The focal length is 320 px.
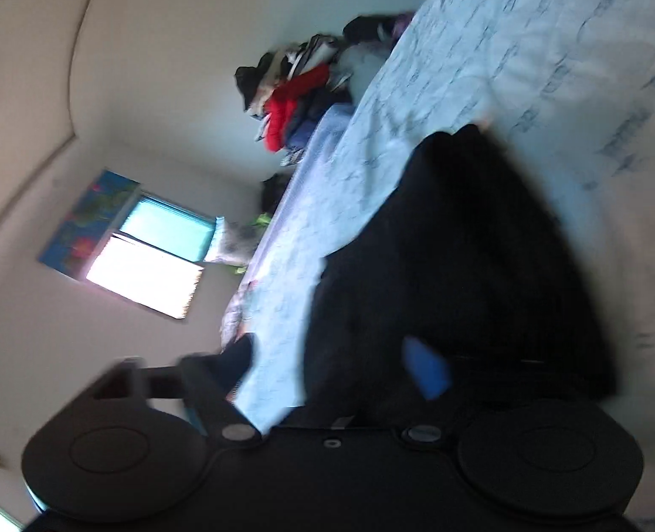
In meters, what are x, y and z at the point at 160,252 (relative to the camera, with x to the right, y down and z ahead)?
(-1.495, -0.126, 2.543)

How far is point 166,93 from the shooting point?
2.349 m

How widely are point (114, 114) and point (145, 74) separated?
25.98 inches

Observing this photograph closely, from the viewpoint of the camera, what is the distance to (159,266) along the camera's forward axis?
247.6 cm

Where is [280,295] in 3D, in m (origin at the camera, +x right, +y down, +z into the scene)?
(-0.103, 0.064, 0.683)

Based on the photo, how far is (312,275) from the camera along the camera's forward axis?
1.563ft

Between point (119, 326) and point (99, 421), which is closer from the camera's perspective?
point (99, 421)

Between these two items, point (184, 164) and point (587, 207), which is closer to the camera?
point (587, 207)

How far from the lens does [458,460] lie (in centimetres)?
5.0

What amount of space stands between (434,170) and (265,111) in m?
2.261

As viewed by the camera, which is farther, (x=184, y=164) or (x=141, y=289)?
(x=184, y=164)

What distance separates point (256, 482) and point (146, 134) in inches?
140.45

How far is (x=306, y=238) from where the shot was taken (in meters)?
0.648

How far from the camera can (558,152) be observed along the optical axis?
0.116 meters

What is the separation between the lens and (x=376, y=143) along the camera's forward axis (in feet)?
1.341

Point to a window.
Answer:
(149, 270)

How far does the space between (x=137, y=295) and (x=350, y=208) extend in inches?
97.04

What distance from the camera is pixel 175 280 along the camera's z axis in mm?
2481
